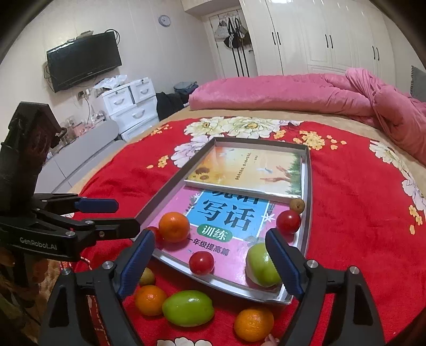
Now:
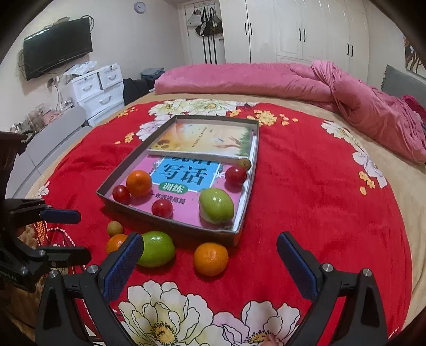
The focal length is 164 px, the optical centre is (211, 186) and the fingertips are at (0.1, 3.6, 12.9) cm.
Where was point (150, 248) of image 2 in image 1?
[186, 311]
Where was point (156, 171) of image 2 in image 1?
[194, 208]
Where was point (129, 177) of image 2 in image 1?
[163, 220]
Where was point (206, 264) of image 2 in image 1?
[249, 334]
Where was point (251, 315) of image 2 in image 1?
out of view
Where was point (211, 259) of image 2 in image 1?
[255, 328]
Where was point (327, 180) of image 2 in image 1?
[382, 221]
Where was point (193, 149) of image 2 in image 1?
[238, 183]
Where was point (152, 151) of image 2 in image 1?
[189, 182]
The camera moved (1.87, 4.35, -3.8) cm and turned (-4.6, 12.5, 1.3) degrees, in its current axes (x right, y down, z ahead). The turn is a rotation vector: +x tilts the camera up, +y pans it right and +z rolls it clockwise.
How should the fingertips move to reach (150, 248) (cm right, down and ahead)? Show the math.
Match in image 1: (186, 311)
Lens distortion: too large to triangulate
Depth by eye ≈ 16.2 cm
Right of the camera ≈ -6.7 cm
Down from the camera ≈ 6.8 cm
Offset = (right, down, depth) − fingertips = (-6.7, 6.8, 16.2) − (0.1, 3.6, 12.9) = (-6.8, 3.2, 3.3) cm
Between the fingers? no
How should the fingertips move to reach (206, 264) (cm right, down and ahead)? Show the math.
Match in image 1: (249, 334)
Lens distortion: too large to triangulate
Depth by eye ≈ 15.4 cm
Right of the camera ≈ -0.5 cm
Down from the camera ≈ 8.1 cm
Offset = (right, down, depth) − fingertips = (-0.5, 8.1, 15.4) − (0.1, 3.6, 12.9) = (-0.6, 4.5, 2.5) cm
Between the fingers? no
